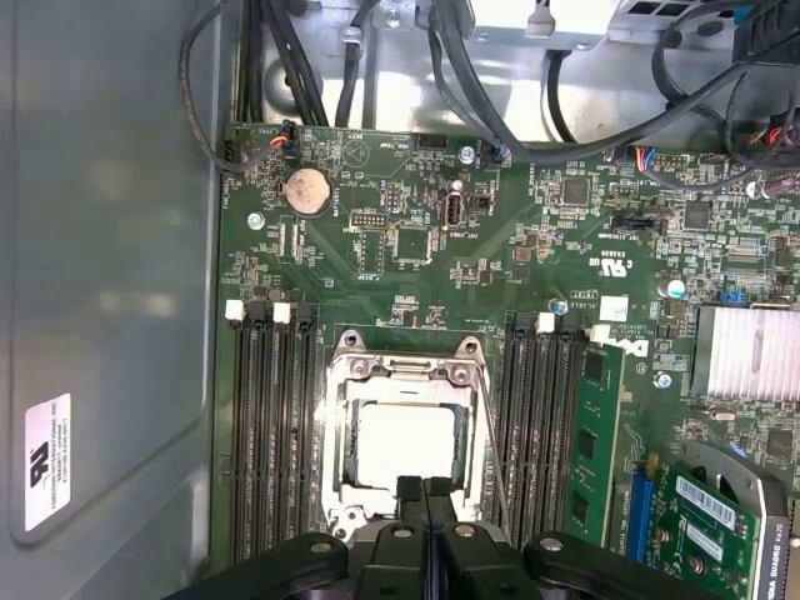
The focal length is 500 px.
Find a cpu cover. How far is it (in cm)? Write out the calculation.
Pixel: (408, 366)
Endpoints: (324, 436), (494, 432)
Size in pixels = √((494 − 324)² + (436 − 432)²) = 170 px
Actual size ≈ 8.0 cm
Distance = focal length × actual size / size in pixels = 500 × 8.0 / 170 = 23.5 cm
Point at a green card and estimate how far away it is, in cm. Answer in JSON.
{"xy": [594, 450], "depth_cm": 21.3}
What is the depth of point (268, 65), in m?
0.237
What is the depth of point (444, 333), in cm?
23.2
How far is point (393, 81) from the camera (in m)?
0.238
